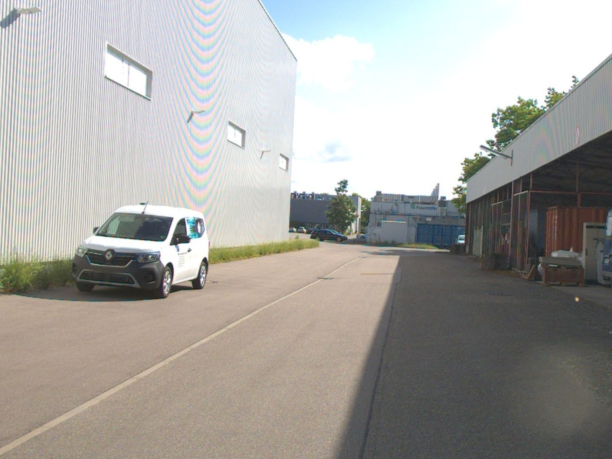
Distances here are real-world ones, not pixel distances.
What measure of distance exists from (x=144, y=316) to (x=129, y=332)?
179 centimetres

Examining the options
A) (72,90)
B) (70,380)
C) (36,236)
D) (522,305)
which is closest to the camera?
(70,380)

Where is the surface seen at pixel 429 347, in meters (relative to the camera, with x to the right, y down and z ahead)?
(1.65, 1.52, 10.04)

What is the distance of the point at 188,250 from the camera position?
16.8m

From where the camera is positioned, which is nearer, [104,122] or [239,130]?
[104,122]

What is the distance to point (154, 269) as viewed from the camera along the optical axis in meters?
14.9

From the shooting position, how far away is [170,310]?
13.8 m

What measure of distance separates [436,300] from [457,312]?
8.28 feet

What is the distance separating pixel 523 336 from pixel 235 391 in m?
5.48

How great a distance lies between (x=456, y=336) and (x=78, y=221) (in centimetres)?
1444

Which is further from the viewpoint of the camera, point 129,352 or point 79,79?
point 79,79

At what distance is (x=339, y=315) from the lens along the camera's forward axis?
13850mm

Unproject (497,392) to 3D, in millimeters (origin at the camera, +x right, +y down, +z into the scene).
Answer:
(1864, 1519, 7228)

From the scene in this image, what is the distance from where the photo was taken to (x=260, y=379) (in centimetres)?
800

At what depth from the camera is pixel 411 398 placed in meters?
6.95

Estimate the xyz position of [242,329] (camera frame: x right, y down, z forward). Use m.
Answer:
(-0.99, 1.49, 11.90)

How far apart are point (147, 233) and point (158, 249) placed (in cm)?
219

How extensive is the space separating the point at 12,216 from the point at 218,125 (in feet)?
65.0

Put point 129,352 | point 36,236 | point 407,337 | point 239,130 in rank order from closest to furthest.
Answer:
point 129,352 → point 407,337 → point 36,236 → point 239,130

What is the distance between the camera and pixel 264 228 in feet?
168

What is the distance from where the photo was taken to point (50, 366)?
27.7 feet

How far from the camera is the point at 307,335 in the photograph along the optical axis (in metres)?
11.3

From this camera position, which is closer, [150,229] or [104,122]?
[150,229]
